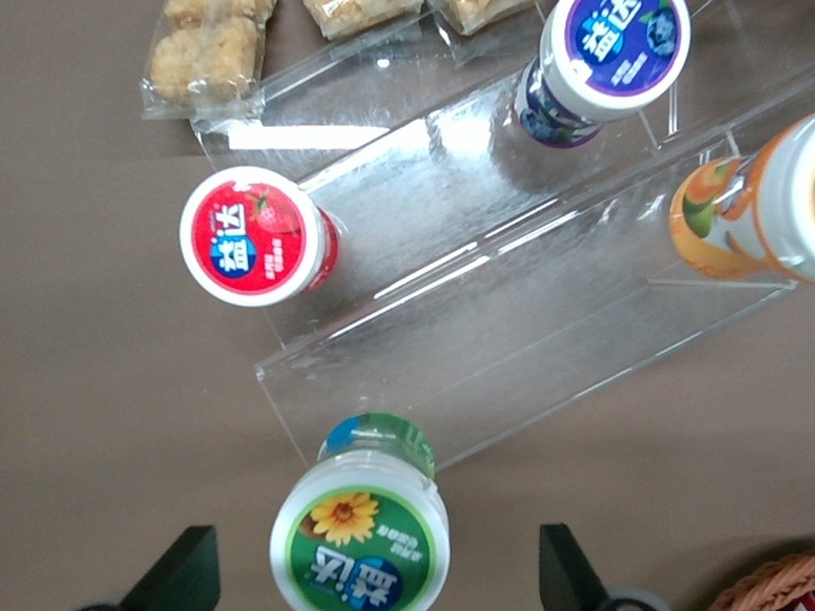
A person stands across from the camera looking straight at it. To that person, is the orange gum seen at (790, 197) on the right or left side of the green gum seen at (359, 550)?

left

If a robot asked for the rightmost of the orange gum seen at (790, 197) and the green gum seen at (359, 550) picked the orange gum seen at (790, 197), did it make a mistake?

no

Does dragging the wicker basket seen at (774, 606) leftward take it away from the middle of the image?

no

